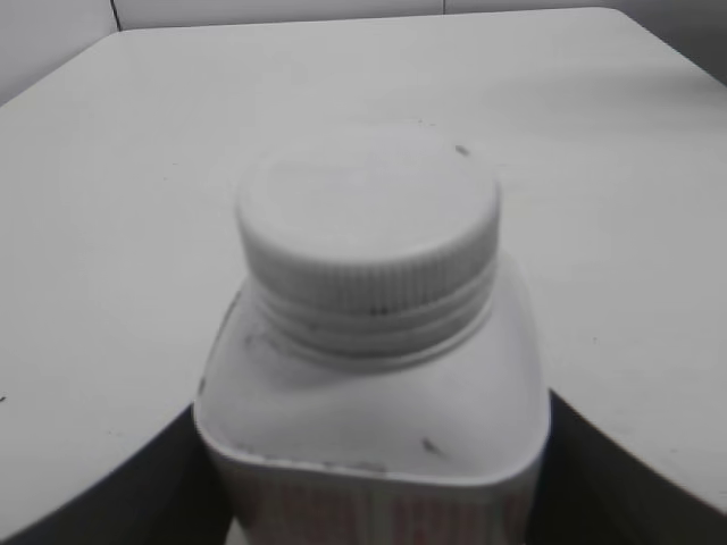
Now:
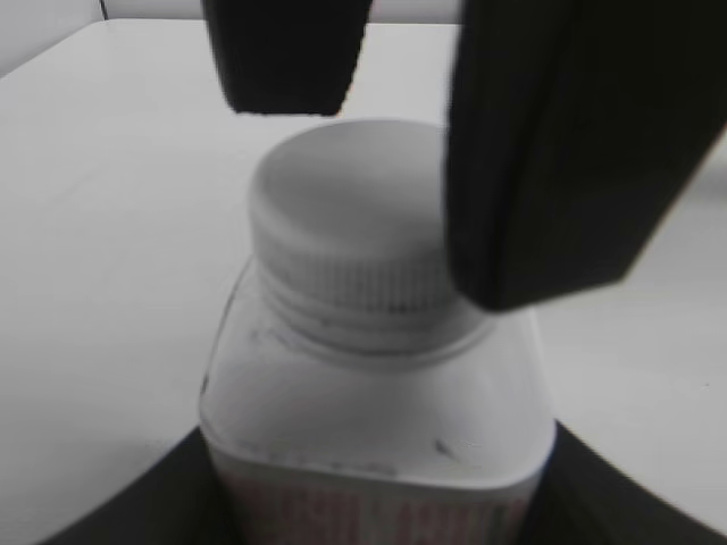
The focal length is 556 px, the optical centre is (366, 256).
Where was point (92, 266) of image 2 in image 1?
[112, 177]
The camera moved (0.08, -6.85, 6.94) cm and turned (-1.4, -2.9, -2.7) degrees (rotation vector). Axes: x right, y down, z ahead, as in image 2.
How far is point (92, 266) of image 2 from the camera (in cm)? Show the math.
Match in image 1: (112, 177)
Lens distortion: small
Corrected for the turn = (112, 177) rotated by (1.4, 2.9, 2.7) degrees = (149, 154)
Parallax in y = 154 − 266 = -112 px
Pixels from centre = 154 − 256 = -102 px
Depth = (focal length × move down − pixels from centre × move ahead) ÷ parallax = (556 × (-6.85) − (-102) × 6.94) ÷ (-112) = (-3808.6 − (-707.88)) ÷ (-112) = -3100.72 ÷ (-112) = 27.7 cm
